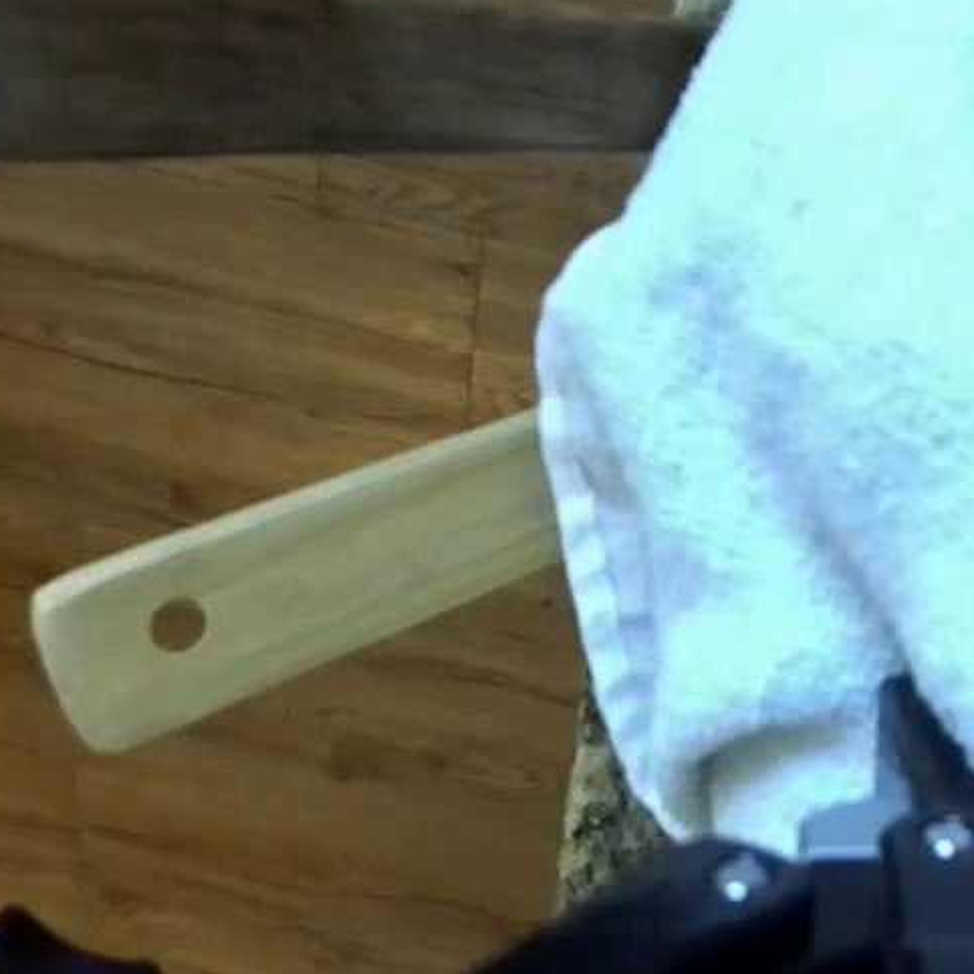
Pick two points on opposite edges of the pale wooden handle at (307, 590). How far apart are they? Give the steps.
Real size: about 2.5 cm
Edges: (271, 500), (335, 659)
Size in pixels = sqrt((335 - 271)^2 + (659 - 500)^2) = 171 px
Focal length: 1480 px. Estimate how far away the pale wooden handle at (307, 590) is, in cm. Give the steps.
Depth = focal length * real size / size in pixels = 1480 * 2.5 / 171 = 21.6 cm
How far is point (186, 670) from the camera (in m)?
0.212
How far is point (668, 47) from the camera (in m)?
0.222
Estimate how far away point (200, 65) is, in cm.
18.9
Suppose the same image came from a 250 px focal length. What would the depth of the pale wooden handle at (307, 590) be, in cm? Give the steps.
Depth = focal length * real size / size in pixels = 250 * 2.5 / 171 = 3.7 cm
